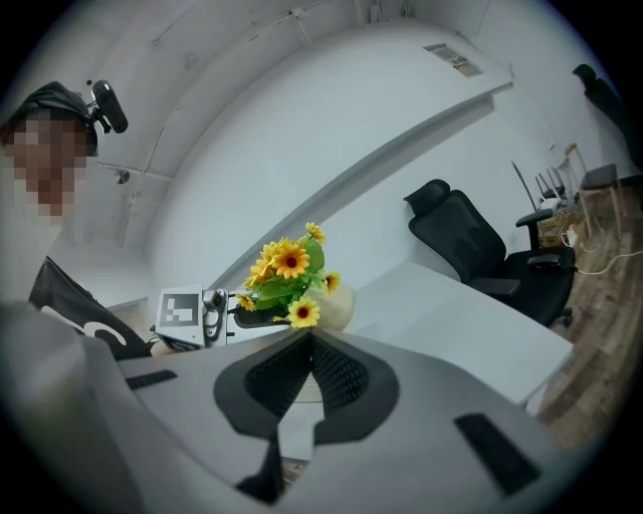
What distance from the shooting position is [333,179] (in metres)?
0.865

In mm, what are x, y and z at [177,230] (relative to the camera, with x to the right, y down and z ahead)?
(-1567, -274, 1327)

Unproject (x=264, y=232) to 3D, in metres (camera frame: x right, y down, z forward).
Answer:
(-0.370, -0.157, 1.019)

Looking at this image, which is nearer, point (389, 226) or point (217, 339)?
point (217, 339)

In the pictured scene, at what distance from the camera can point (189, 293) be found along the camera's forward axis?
0.169 meters

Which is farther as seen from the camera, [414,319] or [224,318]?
[414,319]

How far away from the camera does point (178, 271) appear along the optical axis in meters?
1.377

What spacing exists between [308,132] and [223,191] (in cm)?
81.9

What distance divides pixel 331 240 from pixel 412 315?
723mm

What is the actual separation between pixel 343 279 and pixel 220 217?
1103mm

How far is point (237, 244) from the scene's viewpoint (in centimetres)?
109.5

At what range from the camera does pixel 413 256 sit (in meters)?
0.917

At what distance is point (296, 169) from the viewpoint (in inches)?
36.12

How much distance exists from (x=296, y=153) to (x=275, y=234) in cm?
59.9

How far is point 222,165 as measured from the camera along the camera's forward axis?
1.081m

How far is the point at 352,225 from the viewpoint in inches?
39.22

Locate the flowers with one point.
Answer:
[286,273]

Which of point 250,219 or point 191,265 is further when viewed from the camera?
point 191,265
